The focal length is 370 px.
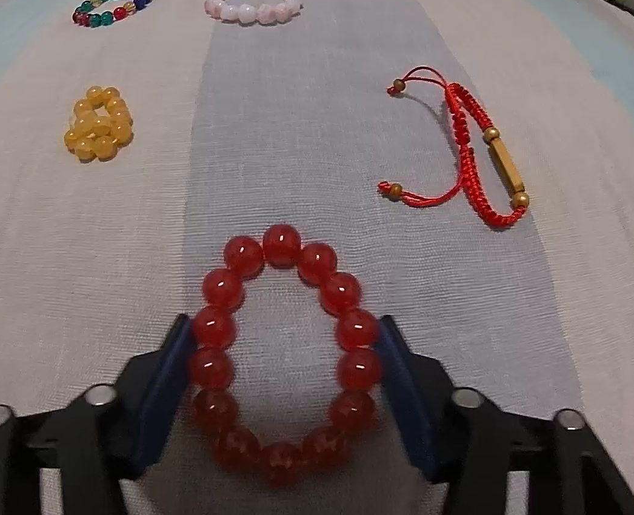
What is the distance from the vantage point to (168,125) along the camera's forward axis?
152 mm

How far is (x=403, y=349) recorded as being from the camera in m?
0.098

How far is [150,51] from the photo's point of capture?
0.179 metres

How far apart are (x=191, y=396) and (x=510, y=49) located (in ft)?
0.941

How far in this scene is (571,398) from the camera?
11.1 cm

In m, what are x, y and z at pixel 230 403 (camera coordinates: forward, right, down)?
(0.102, -0.025, 0.043)

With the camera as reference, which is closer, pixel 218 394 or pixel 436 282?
pixel 218 394

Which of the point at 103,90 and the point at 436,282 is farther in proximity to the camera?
the point at 103,90

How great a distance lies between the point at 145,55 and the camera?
17.7 centimetres

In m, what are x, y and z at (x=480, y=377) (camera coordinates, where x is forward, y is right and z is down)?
(0.115, 0.056, 0.041)

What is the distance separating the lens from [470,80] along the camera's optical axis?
18.7cm

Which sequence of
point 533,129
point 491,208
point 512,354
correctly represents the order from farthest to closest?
point 533,129 → point 491,208 → point 512,354

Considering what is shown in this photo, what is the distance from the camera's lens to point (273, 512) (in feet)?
0.299

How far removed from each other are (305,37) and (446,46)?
9.2 cm

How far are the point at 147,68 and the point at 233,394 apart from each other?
172 mm

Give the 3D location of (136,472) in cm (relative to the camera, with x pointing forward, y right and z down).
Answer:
(6.1, -3.6, 4.5)

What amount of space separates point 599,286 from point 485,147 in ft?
0.283

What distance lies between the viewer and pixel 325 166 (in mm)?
149

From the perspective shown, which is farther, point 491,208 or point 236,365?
point 491,208

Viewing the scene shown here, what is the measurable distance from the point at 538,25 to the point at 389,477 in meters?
0.370

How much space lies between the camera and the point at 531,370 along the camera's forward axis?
0.116 metres

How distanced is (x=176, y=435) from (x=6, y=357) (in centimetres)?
7.3

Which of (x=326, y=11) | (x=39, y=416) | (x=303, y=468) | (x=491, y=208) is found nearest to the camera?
(x=39, y=416)
